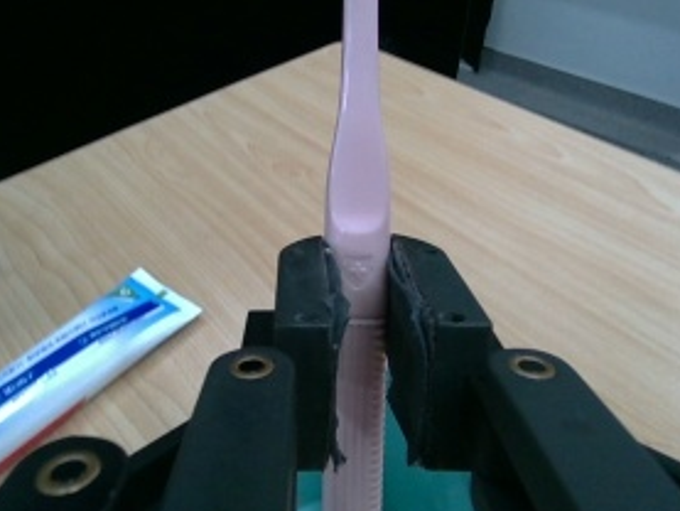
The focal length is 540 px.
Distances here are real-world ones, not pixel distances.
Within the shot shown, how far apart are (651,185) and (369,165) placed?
367mm

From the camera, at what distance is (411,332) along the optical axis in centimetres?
8.2

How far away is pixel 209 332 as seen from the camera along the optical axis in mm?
308

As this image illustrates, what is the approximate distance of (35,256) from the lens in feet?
1.19

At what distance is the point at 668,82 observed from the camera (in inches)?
57.41

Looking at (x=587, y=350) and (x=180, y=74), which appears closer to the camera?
(x=587, y=350)

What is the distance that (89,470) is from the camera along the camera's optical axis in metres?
0.06

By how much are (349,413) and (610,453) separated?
0.151 feet

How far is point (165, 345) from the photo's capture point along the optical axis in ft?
0.99

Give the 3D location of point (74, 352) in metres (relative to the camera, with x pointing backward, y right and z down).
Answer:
(-0.270, -0.138, 0.051)

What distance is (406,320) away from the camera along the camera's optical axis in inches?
3.30

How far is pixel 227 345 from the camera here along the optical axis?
301 millimetres

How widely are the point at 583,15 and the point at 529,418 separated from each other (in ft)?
5.72

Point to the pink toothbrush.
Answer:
(357, 141)

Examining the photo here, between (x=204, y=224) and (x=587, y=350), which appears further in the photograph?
(x=204, y=224)

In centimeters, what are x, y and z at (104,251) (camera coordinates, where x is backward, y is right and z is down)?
(-36.1, -16.4, -0.3)

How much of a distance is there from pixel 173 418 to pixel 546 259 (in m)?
0.24

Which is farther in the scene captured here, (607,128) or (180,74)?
(607,128)
